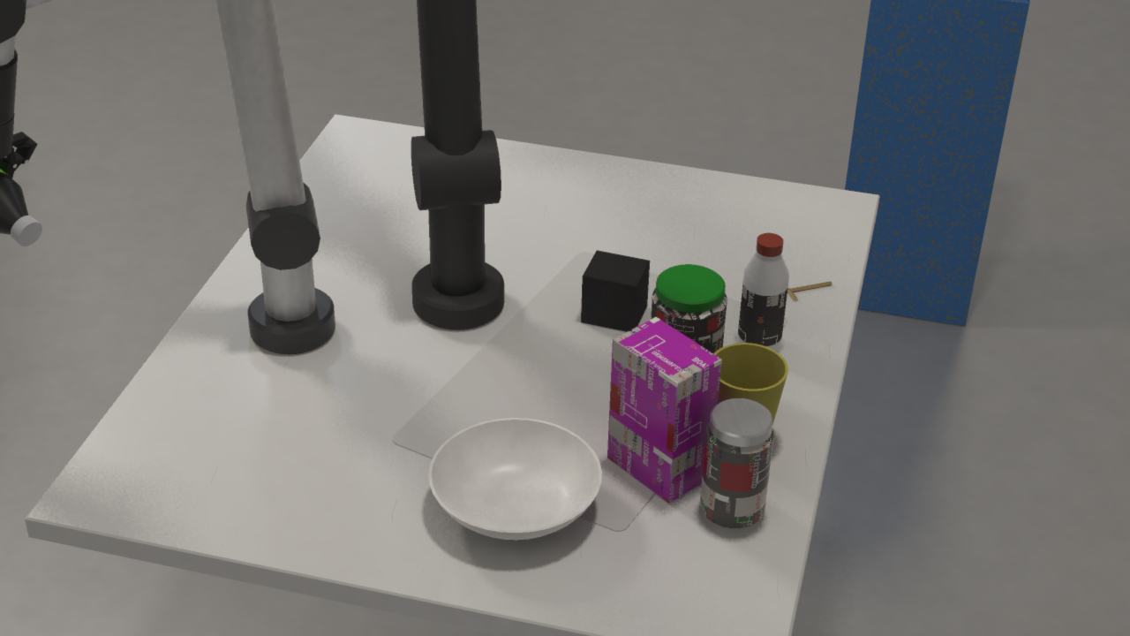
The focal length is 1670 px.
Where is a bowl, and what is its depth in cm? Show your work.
Position in the image: (515, 477)
Edge pixels: (429, 478), (600, 478)
Size in the image = 600 − 429 = 171 px
Physical size ≈ 17.5 cm
Distance from the camera = focal length × physical size ÷ size in the image = 1670 × 17.5 ÷ 171 = 170.9 cm
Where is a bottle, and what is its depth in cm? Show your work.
Position in the image: (764, 294)
Edge pixels: (743, 289), (786, 294)
Size in the image = √((786 − 743)² + (294 − 289)²) = 43 px
Physical size ≈ 5.0 cm
Distance from the camera = focal length × physical size ÷ size in the image = 1670 × 5.0 ÷ 43 = 194.2 cm
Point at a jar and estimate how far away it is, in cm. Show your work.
Position in the image: (736, 463)
Edge pixels: (729, 527), (743, 398)
Size in the image = √((743 − 729)² + (527 − 398)²) = 130 px
Physical size ≈ 13.5 cm
Distance from the camera = focal length × physical size ÷ size in the image = 1670 × 13.5 ÷ 130 = 173.4 cm
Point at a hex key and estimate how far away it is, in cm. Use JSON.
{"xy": [805, 288], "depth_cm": 205.5}
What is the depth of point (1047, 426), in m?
3.048
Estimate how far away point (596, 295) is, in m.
1.961
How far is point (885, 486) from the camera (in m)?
2.906
